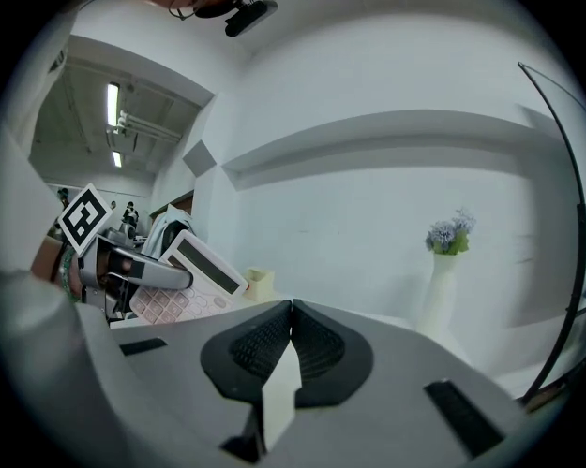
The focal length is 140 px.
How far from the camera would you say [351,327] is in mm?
66

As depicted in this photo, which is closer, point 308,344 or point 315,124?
point 308,344

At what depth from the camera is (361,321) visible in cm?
7.2

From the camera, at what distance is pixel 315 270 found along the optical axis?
0.654 metres

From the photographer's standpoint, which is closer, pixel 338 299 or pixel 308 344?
pixel 308 344

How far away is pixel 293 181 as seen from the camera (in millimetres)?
744

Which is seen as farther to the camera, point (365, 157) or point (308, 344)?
point (365, 157)

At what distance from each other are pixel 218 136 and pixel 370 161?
0.999 m

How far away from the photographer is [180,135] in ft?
6.707

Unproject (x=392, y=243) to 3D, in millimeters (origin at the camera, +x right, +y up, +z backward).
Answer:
(388, -40, -484)

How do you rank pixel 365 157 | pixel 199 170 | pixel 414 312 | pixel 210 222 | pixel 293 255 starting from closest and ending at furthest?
pixel 414 312 → pixel 365 157 → pixel 293 255 → pixel 210 222 → pixel 199 170

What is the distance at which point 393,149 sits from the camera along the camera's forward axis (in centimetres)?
47.9

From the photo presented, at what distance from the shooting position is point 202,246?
0.576ft

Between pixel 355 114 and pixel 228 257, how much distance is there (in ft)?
3.615

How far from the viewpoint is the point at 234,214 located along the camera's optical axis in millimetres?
1000

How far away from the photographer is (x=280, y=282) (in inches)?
29.79

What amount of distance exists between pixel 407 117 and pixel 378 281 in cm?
65.5

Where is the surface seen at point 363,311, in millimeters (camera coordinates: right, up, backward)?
(296, -330, -521)

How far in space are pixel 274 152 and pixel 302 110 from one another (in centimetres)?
26.9

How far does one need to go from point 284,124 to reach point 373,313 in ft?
3.131

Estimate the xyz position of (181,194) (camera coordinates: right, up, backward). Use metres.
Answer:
(-1.402, 0.494, -1.480)

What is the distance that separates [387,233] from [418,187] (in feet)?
0.746

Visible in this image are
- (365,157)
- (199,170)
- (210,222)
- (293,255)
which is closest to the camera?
(365,157)
